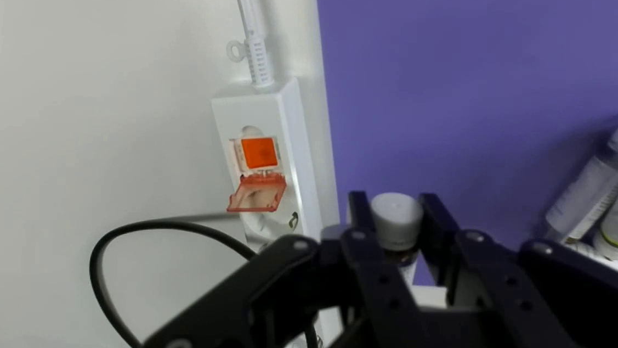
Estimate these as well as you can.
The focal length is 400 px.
When point [38, 234] and point [282, 191] are compared by distance to the camera, the closer is point [282, 191].
The estimated distance from point [38, 234] to point [396, 293] is 0.43 m.
The camera sees point [397, 86] at a depth of 0.26 m.
